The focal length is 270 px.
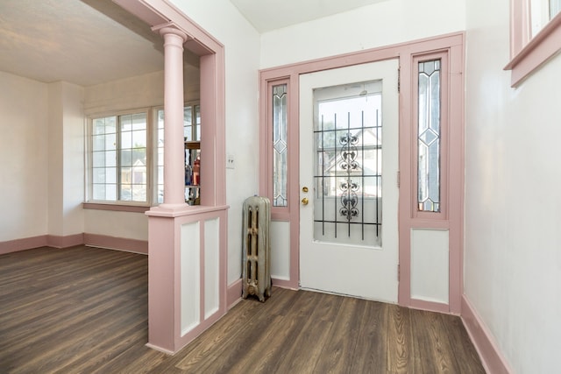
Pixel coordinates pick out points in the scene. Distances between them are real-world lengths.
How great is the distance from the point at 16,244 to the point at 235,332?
4319 mm

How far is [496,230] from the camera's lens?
1503 millimetres

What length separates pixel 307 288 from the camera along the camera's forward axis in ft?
8.73

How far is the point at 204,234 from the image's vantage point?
79.3 inches

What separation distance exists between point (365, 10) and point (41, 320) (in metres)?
3.76

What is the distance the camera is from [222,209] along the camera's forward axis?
2205mm

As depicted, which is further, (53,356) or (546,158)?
(53,356)

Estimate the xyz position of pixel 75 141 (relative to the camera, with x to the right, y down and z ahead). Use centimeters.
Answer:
(-345, -77, 450)

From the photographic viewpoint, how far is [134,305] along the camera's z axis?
2.38 metres

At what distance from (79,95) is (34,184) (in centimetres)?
163

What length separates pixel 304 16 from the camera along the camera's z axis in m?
2.57

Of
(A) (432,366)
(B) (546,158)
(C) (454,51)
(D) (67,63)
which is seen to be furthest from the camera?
(D) (67,63)

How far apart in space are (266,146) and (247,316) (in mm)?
1614

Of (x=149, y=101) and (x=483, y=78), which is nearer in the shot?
(x=483, y=78)

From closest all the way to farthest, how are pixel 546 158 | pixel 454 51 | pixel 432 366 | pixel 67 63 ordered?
1. pixel 546 158
2. pixel 432 366
3. pixel 454 51
4. pixel 67 63

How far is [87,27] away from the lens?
2777 millimetres

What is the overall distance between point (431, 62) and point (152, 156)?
3720 millimetres

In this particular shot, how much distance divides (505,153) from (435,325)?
53.3 inches

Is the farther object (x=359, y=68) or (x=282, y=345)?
(x=359, y=68)

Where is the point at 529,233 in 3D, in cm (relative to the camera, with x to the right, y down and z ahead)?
(106, 20, 114)

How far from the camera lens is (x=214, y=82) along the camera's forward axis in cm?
218

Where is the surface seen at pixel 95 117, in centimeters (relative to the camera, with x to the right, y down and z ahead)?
(-320, -119, 461)

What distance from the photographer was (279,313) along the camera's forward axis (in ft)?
7.29
